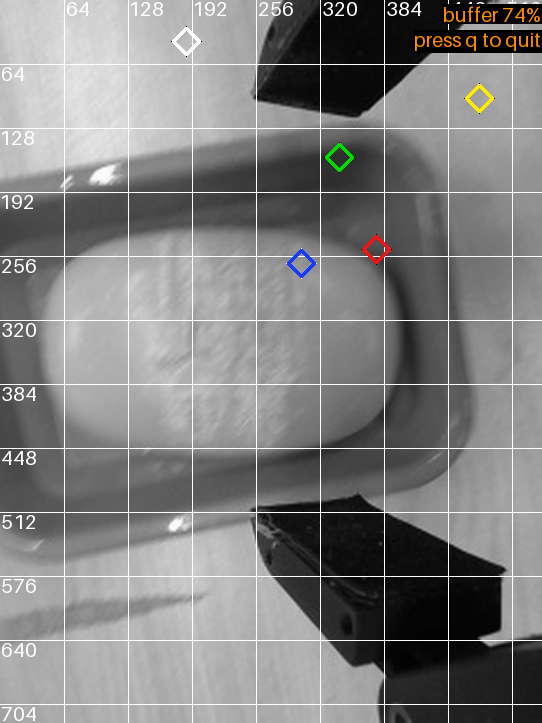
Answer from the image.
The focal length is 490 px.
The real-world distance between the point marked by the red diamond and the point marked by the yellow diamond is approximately 6.4 cm.
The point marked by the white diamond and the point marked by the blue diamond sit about 8.6 cm from each other.
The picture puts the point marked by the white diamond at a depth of 14.8 cm.
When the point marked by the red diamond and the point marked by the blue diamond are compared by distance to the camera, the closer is the point marked by the blue diamond.
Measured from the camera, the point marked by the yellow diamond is 15.4 cm away.
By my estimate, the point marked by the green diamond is 12.5 cm from the camera.
